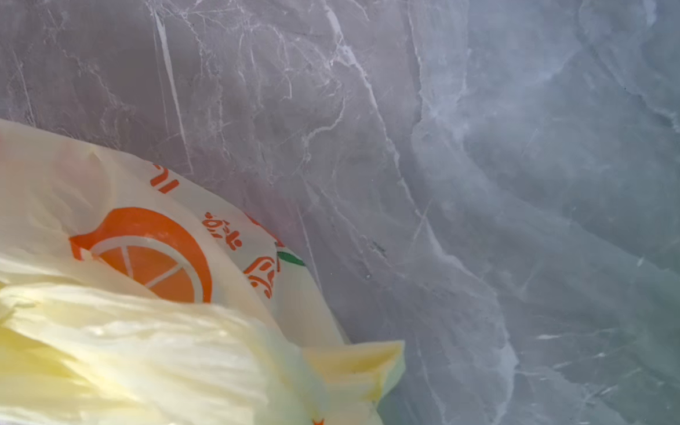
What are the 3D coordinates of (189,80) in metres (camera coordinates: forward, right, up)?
(0.287, -0.115, 0.093)

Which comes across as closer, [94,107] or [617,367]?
[617,367]

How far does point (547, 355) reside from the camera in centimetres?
23.6

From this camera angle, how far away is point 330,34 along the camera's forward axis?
0.292 m

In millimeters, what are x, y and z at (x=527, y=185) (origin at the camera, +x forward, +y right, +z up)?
(261, 114, 15)

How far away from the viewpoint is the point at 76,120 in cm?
28.3

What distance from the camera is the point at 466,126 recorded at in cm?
27.2

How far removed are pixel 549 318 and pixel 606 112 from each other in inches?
5.02

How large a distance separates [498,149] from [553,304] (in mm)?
94

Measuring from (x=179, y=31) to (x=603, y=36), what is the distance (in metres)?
0.296

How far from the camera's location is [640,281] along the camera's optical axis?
245 mm

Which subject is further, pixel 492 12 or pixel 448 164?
pixel 492 12

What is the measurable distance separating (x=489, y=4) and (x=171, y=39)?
0.765 ft

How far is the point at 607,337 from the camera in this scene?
0.238 metres

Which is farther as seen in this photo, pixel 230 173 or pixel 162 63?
pixel 162 63

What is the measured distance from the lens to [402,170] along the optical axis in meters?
0.265

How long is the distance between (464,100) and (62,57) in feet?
1.019

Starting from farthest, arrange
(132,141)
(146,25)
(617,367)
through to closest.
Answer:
(146,25), (132,141), (617,367)

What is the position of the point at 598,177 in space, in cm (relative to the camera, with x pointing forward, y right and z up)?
(26.1, 15.4, 1.9)

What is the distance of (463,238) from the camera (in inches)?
9.96

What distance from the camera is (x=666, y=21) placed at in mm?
286

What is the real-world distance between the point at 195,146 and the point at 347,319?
156 millimetres

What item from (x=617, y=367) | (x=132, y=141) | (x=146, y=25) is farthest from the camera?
(x=146, y=25)
